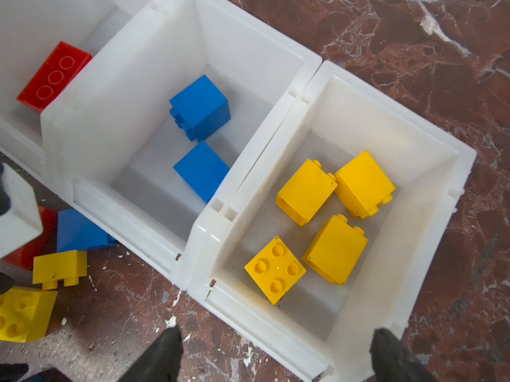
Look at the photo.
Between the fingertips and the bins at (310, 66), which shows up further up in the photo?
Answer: In the photo, the bins at (310, 66) appears further up.
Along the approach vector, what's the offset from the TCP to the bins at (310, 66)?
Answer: 14.8 centimeters ahead.
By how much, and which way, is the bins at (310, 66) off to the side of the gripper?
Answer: For the bins at (310, 66): 2.9 centimeters to the right.
